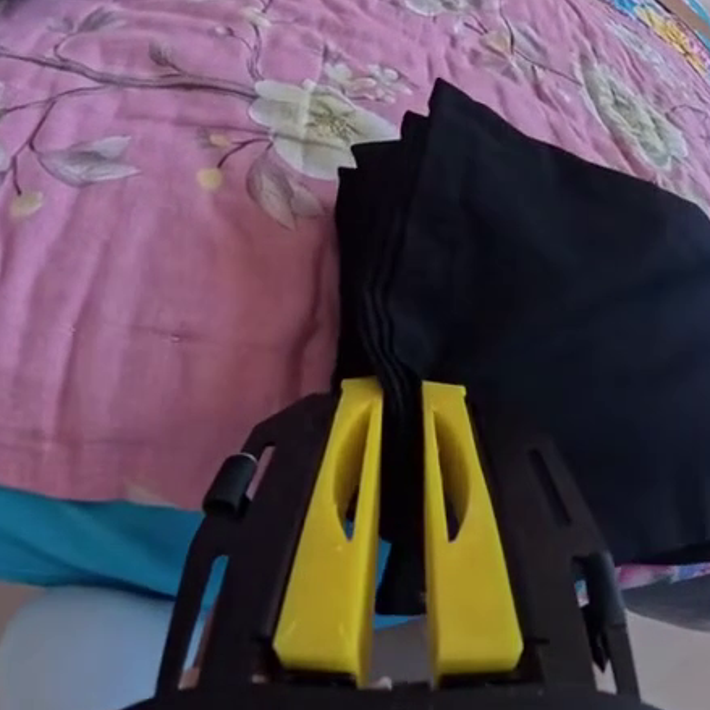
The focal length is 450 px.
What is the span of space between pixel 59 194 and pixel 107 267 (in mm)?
61

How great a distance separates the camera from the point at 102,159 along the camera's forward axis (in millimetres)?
241

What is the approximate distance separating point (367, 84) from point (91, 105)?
202 millimetres

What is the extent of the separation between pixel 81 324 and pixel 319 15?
0.34 meters

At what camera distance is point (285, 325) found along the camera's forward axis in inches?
9.34

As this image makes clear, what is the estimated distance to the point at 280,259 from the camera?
0.25 meters

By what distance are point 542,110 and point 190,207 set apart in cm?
37.7

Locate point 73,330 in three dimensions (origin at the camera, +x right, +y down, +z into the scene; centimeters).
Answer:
(-14.2, -1.3, 20.8)

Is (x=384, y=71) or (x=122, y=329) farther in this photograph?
(x=384, y=71)

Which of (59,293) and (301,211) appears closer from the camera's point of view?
(59,293)

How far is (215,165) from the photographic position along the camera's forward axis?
26.0 centimetres

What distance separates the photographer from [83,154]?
0.24 meters

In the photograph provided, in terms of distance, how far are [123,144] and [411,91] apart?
0.741ft

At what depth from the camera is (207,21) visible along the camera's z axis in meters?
0.30

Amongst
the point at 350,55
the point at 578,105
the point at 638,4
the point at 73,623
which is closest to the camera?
the point at 73,623

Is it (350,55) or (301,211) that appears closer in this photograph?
(301,211)

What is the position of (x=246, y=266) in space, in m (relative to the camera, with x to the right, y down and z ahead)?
(-0.059, -0.048, 0.242)

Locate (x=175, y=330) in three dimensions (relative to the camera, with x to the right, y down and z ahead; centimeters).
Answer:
(-9.1, -1.3, 22.1)

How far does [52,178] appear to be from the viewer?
0.23m

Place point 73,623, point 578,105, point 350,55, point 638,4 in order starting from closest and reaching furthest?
point 73,623, point 350,55, point 578,105, point 638,4

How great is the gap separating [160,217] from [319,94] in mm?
148

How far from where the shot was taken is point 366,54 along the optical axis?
1.128 ft

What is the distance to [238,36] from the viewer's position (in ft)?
0.98
